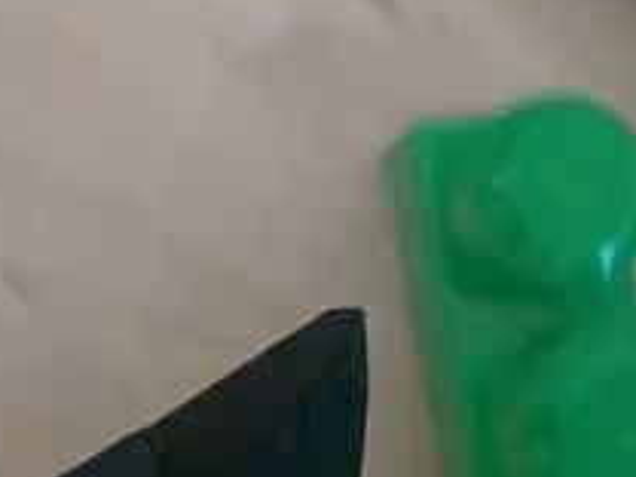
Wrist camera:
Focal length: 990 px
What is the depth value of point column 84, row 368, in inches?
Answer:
Around 5.6 inches.
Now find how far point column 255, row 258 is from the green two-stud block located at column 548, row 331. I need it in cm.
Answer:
About 4.5 centimeters, straight-line.
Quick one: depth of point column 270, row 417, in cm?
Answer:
Roughly 8.0 centimeters from the viewpoint.
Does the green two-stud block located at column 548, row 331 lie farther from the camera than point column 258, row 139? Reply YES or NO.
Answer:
NO.
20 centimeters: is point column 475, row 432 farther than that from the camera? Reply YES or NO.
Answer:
NO.
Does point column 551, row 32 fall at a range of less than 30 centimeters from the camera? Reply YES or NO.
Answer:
YES.
